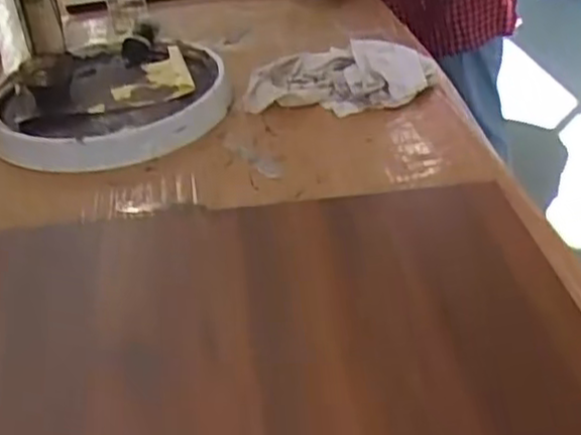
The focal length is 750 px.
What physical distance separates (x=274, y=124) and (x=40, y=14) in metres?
0.447

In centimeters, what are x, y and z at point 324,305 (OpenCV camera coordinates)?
(2.8, 7.2, 61.3)

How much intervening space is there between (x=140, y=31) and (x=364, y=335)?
0.625 metres

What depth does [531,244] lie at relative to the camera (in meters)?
0.683

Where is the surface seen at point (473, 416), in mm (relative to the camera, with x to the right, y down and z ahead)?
(128, 140, 528)

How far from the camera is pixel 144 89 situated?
949 millimetres

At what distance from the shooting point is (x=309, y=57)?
3.126 feet

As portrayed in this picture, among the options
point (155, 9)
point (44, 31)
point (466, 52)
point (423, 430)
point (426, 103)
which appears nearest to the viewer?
point (423, 430)

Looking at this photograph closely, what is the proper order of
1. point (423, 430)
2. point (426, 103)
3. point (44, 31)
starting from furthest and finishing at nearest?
point (44, 31)
point (426, 103)
point (423, 430)

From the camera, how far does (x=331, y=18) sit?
4.499 ft

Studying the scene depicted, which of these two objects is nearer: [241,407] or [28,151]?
[241,407]

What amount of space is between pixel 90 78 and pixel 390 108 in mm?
399

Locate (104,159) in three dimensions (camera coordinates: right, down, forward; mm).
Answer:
(-208, -65, 824)

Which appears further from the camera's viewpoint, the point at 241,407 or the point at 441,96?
the point at 441,96

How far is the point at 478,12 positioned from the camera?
5.400 ft

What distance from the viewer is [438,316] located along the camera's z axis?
0.606m

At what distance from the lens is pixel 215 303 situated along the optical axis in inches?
23.13

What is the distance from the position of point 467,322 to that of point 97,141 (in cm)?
44.4

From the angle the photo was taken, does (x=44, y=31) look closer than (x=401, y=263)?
No

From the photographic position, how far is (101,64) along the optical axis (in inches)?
40.49

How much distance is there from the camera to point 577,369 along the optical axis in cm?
56.0

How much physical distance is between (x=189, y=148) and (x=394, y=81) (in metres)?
0.275

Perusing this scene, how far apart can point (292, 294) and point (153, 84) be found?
17.63 inches
